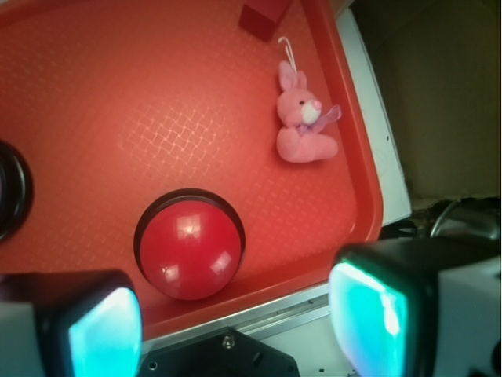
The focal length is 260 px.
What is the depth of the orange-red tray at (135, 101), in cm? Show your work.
Real size ~ 29.1 cm
Edge pixels: (31, 169), (374, 169)
Size in pixels = 374 - 31 = 343 px
Distance from the camera = focal length * real size / size in pixels = 260 * 29.1 / 343 = 22.1 cm
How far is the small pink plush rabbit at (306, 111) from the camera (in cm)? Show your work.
Real size ~ 5.0 cm
Edge pixels: (278, 111), (340, 111)
Size in pixels = 340 - 278 = 62 px
Distance from the camera = focal length * real size / size in pixels = 260 * 5.0 / 62 = 21.0 cm
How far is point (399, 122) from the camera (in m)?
0.255
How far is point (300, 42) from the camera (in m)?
0.239
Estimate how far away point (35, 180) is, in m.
0.195
